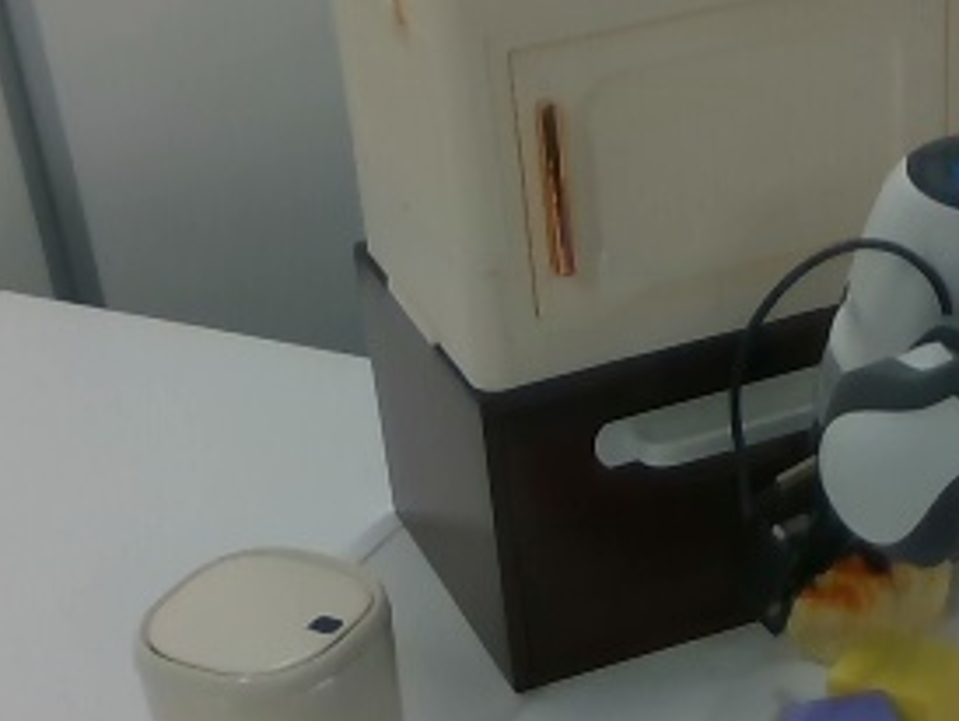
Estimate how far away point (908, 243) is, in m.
1.041
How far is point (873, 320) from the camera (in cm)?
108.4
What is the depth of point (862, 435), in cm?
99.2
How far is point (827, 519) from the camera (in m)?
1.210
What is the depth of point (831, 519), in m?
1.210
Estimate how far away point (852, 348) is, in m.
1.115
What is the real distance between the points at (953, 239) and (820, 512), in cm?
22.9
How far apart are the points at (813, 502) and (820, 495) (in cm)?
1.0
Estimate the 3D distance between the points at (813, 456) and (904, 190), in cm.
20.5
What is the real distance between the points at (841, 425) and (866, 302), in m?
0.105
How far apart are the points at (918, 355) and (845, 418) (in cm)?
4.8
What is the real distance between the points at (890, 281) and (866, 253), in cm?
2.4
